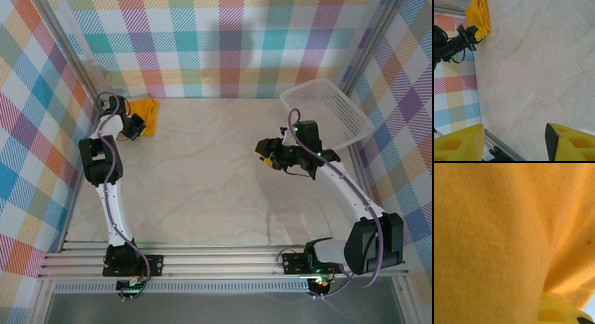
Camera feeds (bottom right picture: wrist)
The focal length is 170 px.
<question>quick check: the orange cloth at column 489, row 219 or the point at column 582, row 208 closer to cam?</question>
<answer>It looks like the orange cloth at column 489, row 219 is nearer.</answer>
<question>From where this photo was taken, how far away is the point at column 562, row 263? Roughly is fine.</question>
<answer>12 centimeters or so.</answer>
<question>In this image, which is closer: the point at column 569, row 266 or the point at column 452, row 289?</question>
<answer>Looks like the point at column 452, row 289.</answer>
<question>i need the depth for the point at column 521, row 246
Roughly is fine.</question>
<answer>It's roughly 6 centimeters from the lens.</answer>
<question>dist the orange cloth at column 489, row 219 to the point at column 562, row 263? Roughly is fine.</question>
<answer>Around 8 centimeters.</answer>
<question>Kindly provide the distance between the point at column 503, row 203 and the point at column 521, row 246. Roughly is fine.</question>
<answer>About 2 centimeters, straight-line.</answer>
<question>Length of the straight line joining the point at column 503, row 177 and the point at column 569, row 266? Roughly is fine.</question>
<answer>That's roughly 8 centimeters.</answer>
